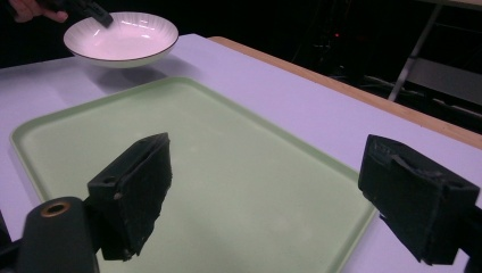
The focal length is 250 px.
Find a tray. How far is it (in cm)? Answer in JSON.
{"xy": [227, 137], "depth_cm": 33.9}
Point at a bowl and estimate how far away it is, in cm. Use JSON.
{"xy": [122, 36], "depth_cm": 46.9}
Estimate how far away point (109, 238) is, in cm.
6.6
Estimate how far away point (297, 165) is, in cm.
30.6
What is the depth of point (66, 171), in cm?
27.1
